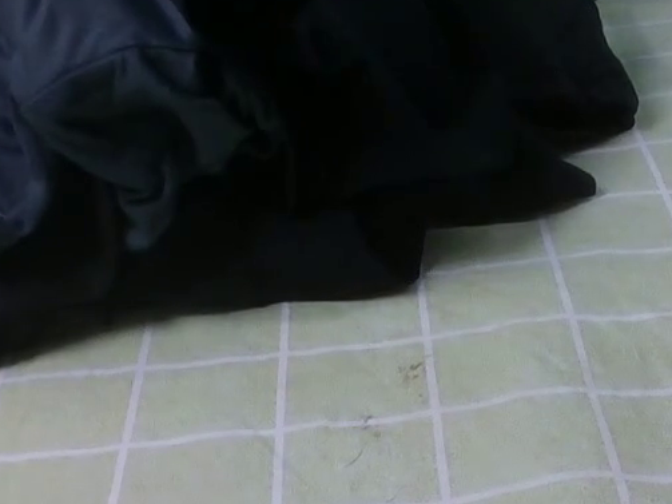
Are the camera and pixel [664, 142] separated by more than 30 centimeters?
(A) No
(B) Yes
(B) Yes
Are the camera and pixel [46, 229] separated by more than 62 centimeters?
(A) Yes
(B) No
(B) No
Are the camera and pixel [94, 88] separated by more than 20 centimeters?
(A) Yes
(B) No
(A) Yes
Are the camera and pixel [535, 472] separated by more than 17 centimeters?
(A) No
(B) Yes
(B) Yes
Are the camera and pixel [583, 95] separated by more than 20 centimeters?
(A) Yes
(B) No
(A) Yes
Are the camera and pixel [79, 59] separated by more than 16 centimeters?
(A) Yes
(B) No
(A) Yes
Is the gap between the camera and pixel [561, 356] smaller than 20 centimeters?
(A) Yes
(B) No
(B) No
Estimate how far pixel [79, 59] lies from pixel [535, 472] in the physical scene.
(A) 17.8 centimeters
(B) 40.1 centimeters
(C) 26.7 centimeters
(A) 17.8 centimeters
